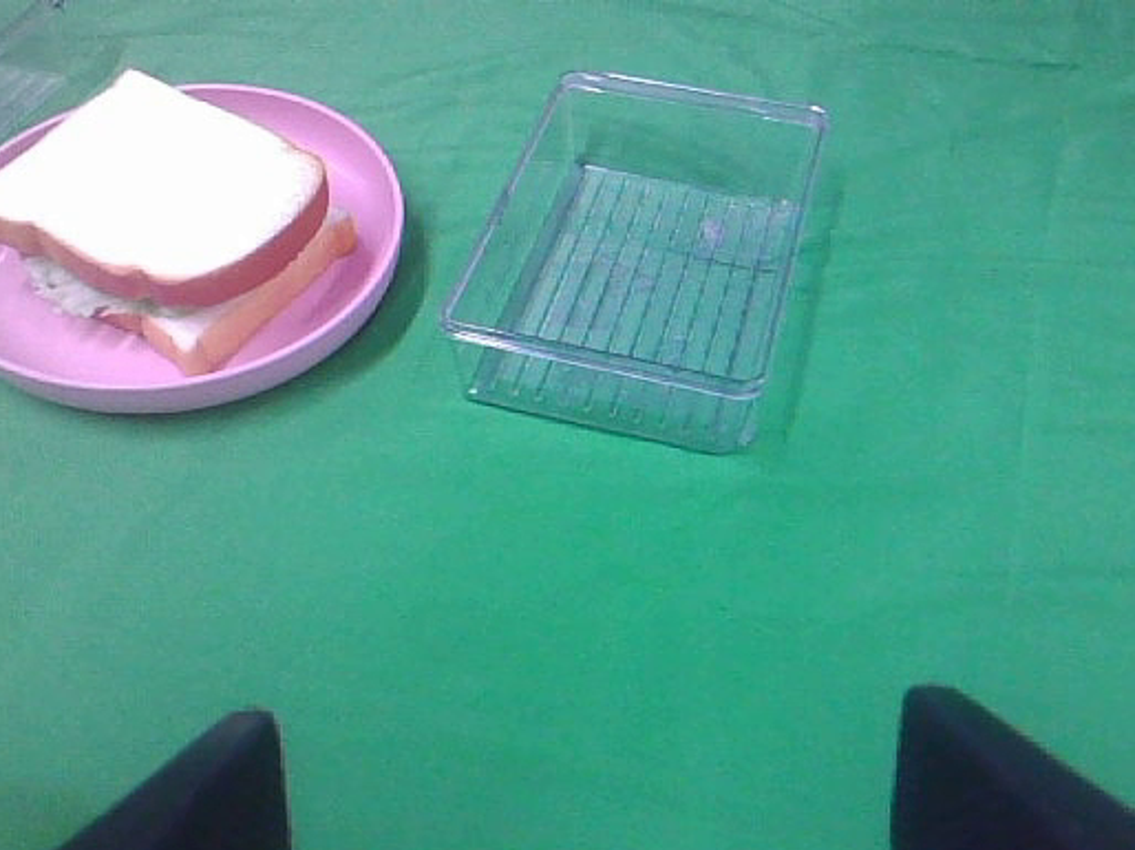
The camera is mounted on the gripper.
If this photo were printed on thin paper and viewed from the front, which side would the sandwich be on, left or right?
left

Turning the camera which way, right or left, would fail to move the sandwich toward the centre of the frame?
right

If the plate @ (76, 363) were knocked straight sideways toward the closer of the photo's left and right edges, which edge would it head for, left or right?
left

